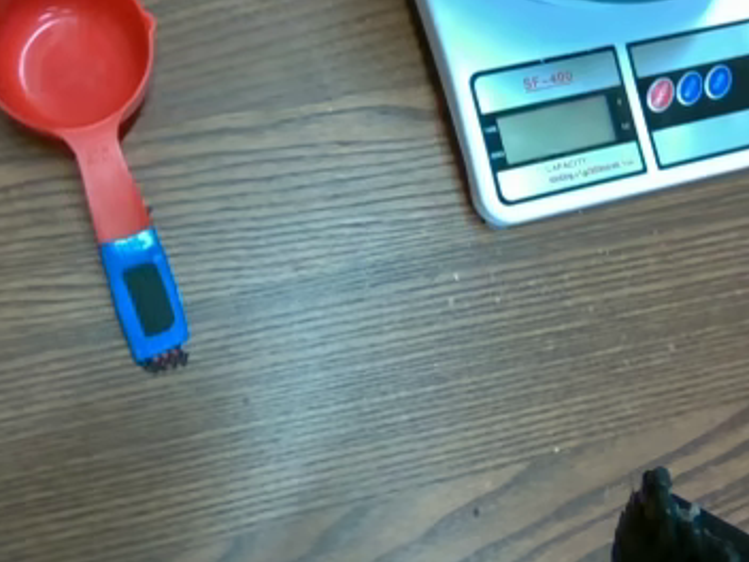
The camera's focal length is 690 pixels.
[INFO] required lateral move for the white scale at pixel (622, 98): right
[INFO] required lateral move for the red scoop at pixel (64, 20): left
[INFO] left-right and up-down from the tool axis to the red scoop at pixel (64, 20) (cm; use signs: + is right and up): (-9, 4)
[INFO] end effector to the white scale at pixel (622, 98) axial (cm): 22
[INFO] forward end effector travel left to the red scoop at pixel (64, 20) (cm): 22
